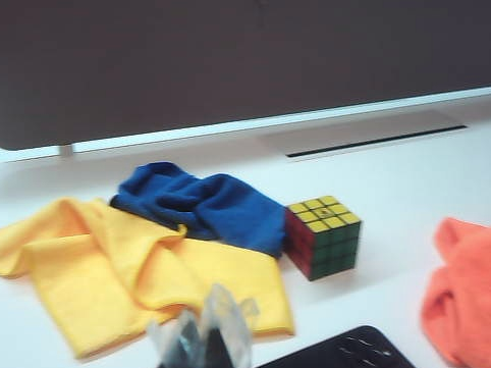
In order to align with the soft yellow microfibre rag @ (110, 271), should the arm translate left or right?
left

Distance between end-effector fingertips and the small blue cloth @ (219, 208)?
approx. 446 mm

How far away along the pointing direction is the soft yellow microfibre rag @ (110, 271) from the gripper fingertips?
approx. 281 mm

